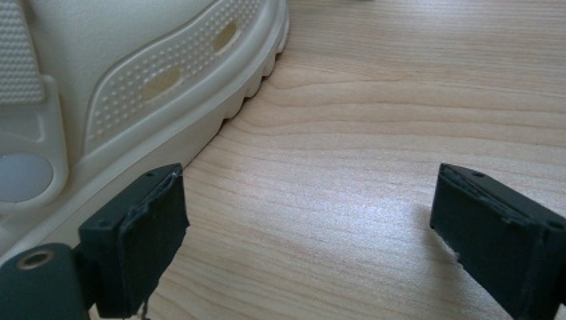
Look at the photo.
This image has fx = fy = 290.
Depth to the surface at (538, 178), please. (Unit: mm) 103 mm
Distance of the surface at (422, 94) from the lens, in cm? 12.9 cm
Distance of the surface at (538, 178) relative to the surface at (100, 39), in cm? 15.7 cm
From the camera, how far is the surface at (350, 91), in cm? 13.9 cm
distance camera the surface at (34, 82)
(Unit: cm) 7.9 cm
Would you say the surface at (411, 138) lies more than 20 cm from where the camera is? no
